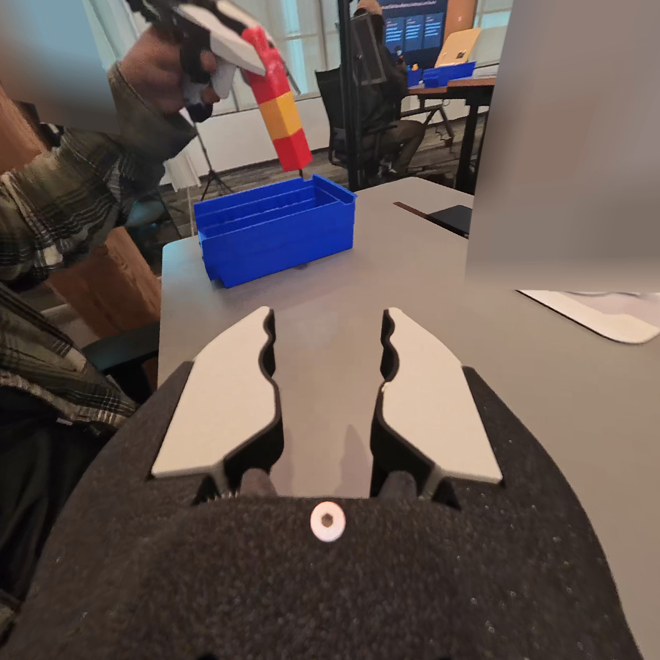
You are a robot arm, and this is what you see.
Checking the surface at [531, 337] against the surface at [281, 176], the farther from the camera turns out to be the surface at [281, 176].
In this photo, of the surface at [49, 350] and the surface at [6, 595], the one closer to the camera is the surface at [6, 595].
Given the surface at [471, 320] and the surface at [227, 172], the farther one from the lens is the surface at [227, 172].
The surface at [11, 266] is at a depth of 35.2 cm.
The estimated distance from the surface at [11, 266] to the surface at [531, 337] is 66.2 cm.
